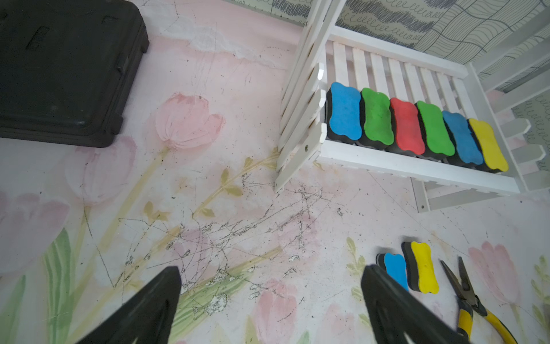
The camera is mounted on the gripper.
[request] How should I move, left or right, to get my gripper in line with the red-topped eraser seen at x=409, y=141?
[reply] right
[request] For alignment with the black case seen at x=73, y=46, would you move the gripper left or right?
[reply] left
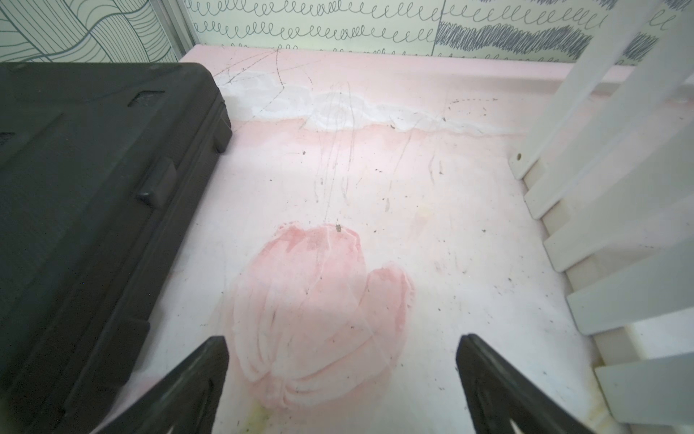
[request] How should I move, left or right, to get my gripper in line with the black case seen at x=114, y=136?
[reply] left
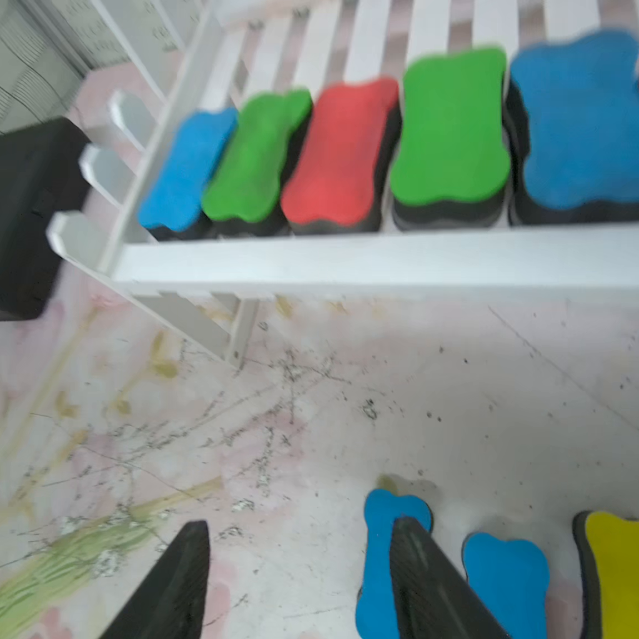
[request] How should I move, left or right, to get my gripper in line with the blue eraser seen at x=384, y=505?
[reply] right
